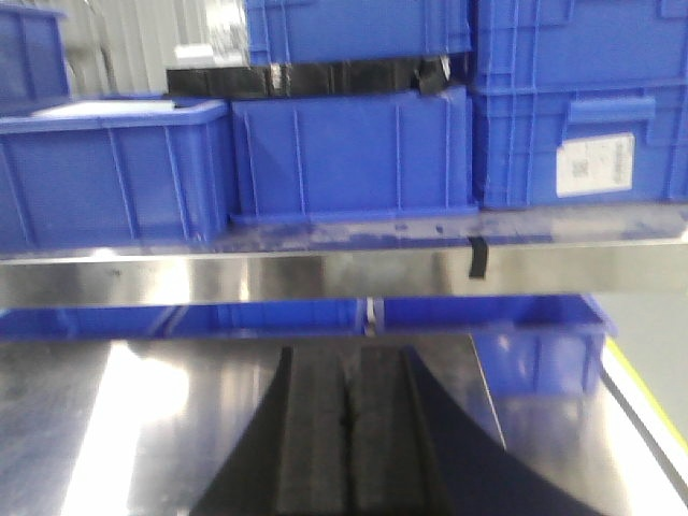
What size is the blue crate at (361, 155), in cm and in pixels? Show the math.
Real span ≈ 32.9 cm
Edge pixels: (237, 164), (470, 149)
Span in pixels = √((470 − 237)² + (164 − 149)²) = 233 px
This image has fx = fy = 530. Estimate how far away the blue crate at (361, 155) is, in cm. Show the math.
Distance from the camera = focal length × real span ÷ span in pixels = 530 × 32.9 ÷ 233 = 74.8 cm
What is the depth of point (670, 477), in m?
0.89
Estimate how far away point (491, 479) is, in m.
0.07
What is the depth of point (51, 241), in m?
0.69
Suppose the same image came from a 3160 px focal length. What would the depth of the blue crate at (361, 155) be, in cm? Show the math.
Distance from the camera = focal length × real span ÷ span in pixels = 3160 × 32.9 ÷ 233 = 446.2 cm
